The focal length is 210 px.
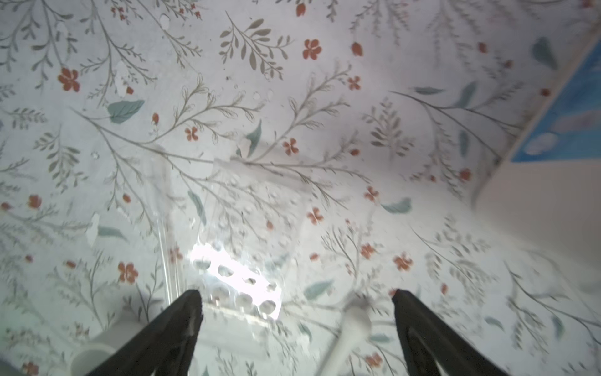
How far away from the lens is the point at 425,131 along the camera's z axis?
0.188 m

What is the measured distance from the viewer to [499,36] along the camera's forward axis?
183mm

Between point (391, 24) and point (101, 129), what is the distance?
0.265m

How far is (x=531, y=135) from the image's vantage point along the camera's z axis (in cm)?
17.2

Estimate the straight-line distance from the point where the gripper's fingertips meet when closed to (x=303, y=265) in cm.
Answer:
10.3

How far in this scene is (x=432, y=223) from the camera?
0.641 feet

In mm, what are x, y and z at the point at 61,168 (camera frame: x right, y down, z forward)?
(-207, -12, 183)

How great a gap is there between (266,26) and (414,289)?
0.853 feet

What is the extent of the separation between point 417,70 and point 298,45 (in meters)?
0.106

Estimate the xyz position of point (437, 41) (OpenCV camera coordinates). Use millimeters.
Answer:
(121, -115, 182)

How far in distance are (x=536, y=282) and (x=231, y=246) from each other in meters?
0.293

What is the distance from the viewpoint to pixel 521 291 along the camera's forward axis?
0.203m

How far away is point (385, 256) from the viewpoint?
0.197 m

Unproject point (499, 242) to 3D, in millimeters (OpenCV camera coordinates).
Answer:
(190, 53, 198)

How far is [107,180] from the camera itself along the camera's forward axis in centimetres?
18.5

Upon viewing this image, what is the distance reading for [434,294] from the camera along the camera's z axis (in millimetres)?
201

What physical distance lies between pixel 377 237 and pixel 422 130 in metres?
0.099

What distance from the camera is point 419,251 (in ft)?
0.647

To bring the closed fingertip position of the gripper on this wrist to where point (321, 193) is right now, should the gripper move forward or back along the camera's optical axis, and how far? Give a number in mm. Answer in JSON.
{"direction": "forward", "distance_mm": 96}

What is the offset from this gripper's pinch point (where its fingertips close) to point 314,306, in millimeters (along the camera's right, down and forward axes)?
(16, 59, 105)

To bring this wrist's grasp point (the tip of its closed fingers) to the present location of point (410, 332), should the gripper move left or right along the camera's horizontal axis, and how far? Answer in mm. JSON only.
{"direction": "right", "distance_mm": 45}

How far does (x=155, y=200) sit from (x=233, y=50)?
0.461 feet
